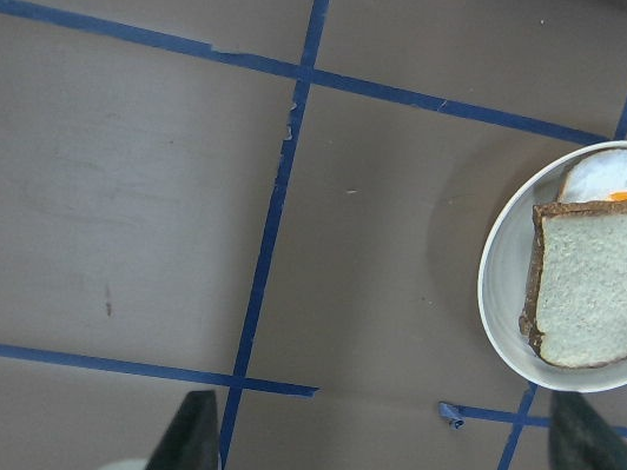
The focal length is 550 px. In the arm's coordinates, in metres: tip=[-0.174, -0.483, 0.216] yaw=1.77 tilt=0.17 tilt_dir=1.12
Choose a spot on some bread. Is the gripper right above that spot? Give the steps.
Bread: pixel (607, 258)
Where the gripper would land: (311, 217)
Error right in the image ≈ 0.204 m
Error up in the image ≈ -0.030 m
Image right, in the arm's axes = (cos(yaw), sin(yaw)) = (cos(1.77), sin(1.77)) = (-0.198, 0.980)
Image up, in the arm's axes = (-sin(yaw), cos(yaw)) = (-0.980, -0.198)
Move = error right × image right + error up × image up = 0.204 × (-0.198, 0.980) + (-0.030) × (-0.980, -0.198) = (-0.011, 0.206) m
Goal = tip + move = (-0.174, -0.483) + (-0.011, 0.206) = (-0.185, -0.277) m
Length of the move = √((-0.011)² + 0.206²) = 0.206 m
Lined up (within 0.02 m)? 0.206 ≥ 0.02, so no
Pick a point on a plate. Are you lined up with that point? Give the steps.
Plate: pixel (505, 262)
Where the gripper would land: (311, 217)
Error right in the image ≈ 0.145 m
Error up in the image ≈ -0.040 m
Image right, in the arm's axes = (cos(yaw), sin(yaw)) = (cos(1.77), sin(1.77)) = (-0.198, 0.980)
Image up, in the arm's axes = (-sin(yaw), cos(yaw)) = (-0.980, -0.198)
Move = error right × image right + error up × image up = 0.145 × (-0.198, 0.980) + (-0.040) × (-0.980, -0.198) = (0.010, 0.150) m
Goal = tip + move = (-0.174, -0.483) + (0.010, 0.150) = (-0.164, -0.333) m
Length of the move = √(0.010² + 0.150²) = 0.150 m
Lined up (within 0.02 m)? 0.150 ≥ 0.02, so no
